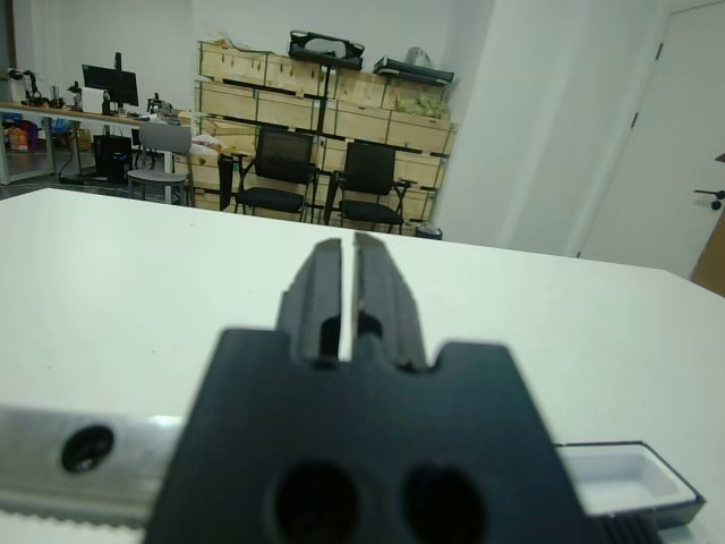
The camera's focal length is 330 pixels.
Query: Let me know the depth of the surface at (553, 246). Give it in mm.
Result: The depth is 2636 mm.
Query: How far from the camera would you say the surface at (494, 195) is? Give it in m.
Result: Roughly 2.669 m.
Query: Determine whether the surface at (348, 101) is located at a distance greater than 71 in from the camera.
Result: Yes.
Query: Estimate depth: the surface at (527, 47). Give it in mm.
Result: Depth: 2271 mm.
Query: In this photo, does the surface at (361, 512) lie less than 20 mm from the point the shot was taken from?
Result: No.
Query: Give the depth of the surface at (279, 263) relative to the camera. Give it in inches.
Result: It's roughly 18.6 in from the lens.
